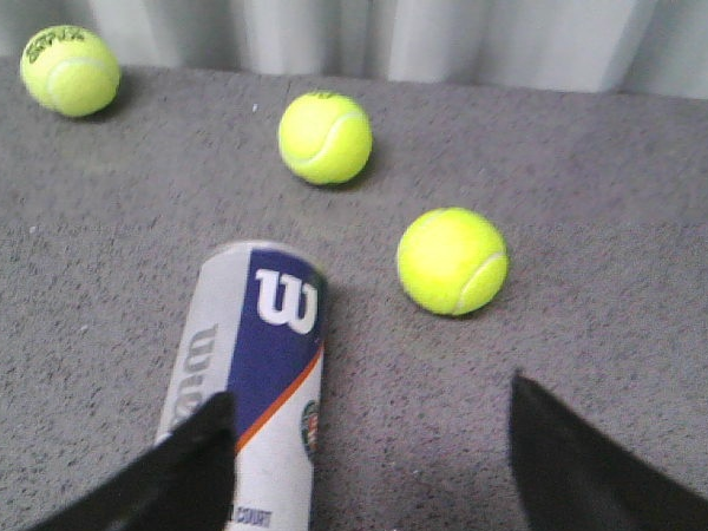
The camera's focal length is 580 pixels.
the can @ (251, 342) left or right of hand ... Left.
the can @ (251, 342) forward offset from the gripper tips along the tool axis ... 5.8in.
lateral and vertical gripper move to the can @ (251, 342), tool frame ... 2.2in left, 2.3in down.
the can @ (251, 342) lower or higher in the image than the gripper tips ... Higher.
